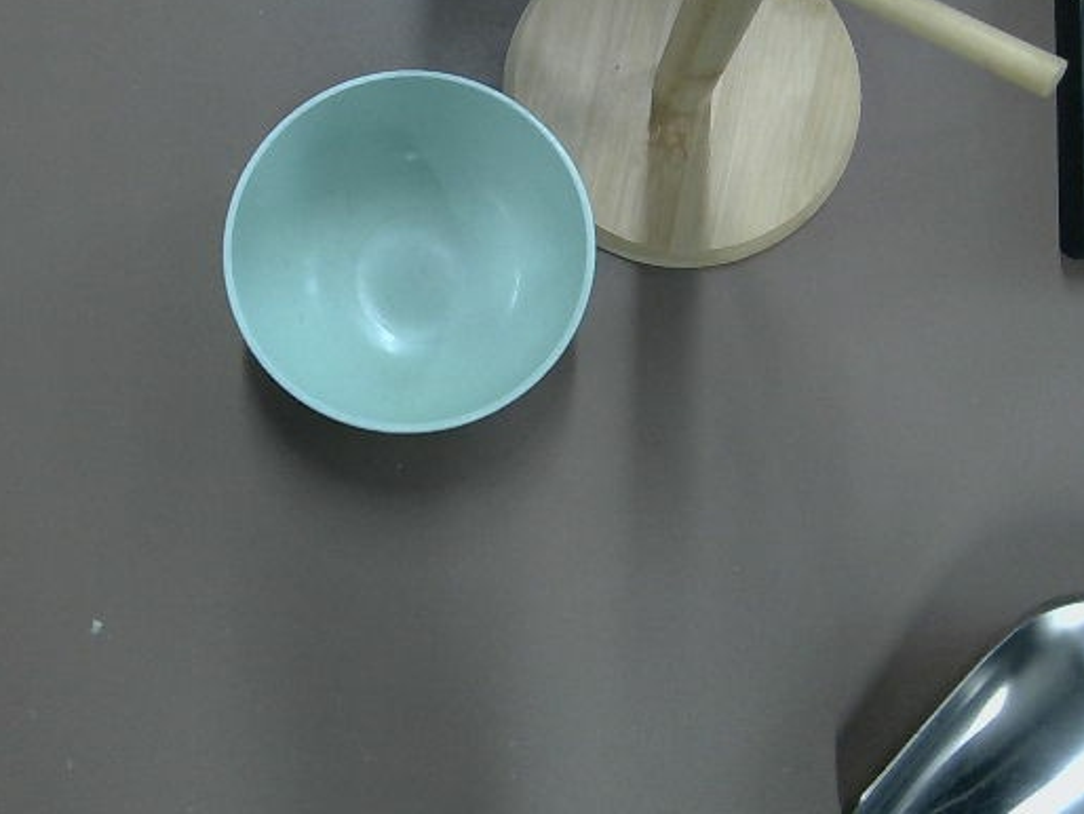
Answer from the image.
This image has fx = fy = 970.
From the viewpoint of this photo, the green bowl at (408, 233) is 0.398 metres away.
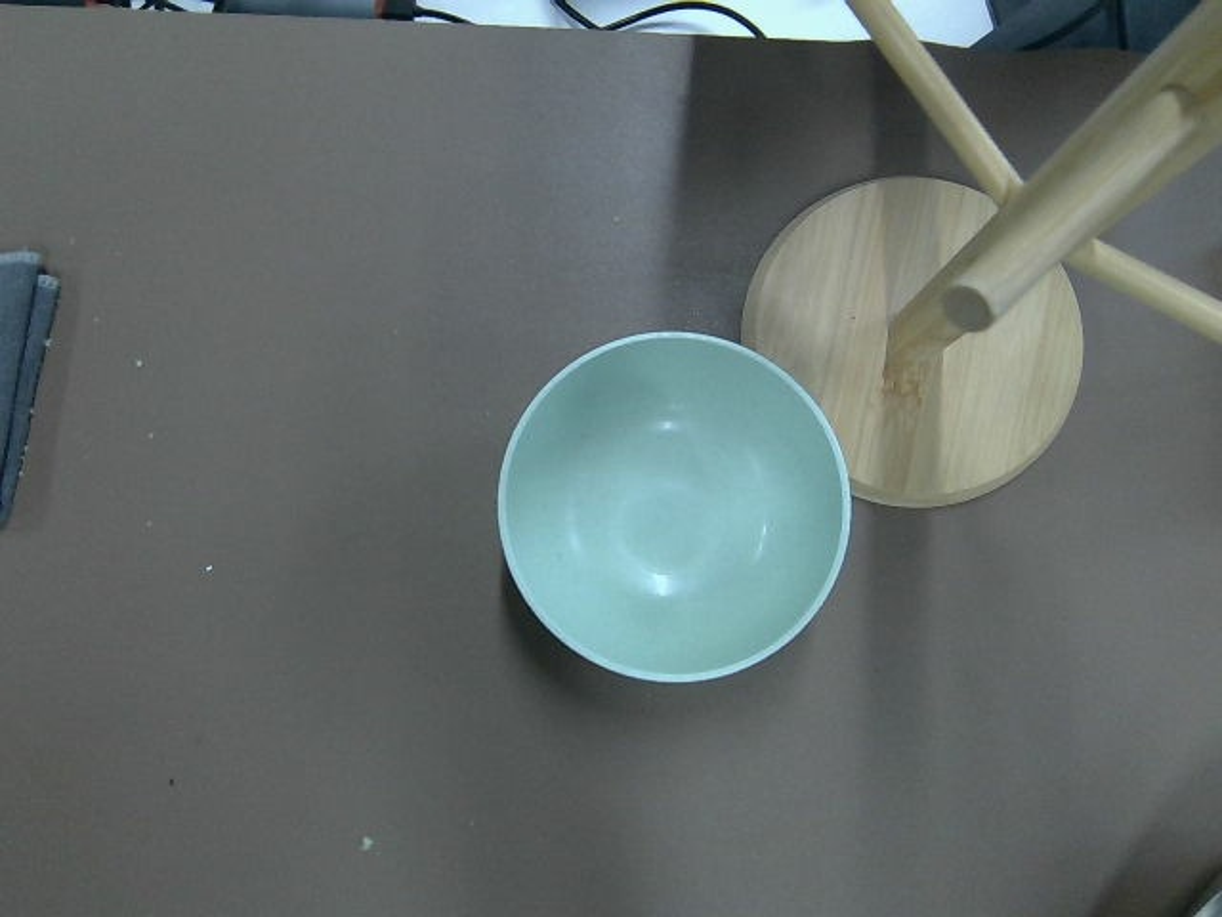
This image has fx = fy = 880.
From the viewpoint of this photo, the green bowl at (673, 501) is 0.383 metres away.
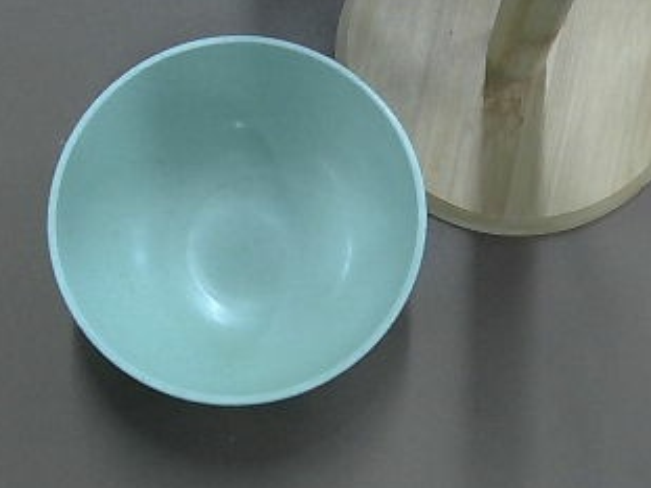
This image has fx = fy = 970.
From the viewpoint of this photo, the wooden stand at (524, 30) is 0.348 metres away.
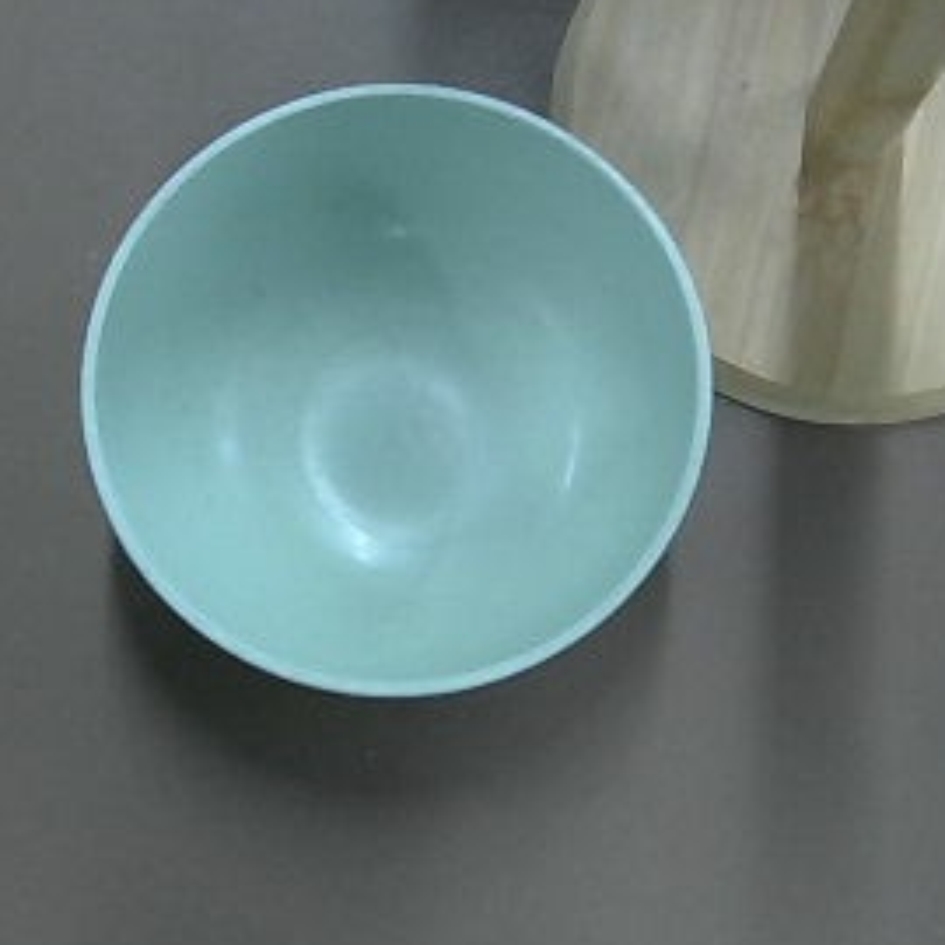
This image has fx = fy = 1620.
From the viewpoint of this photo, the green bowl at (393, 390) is 0.391 metres away.
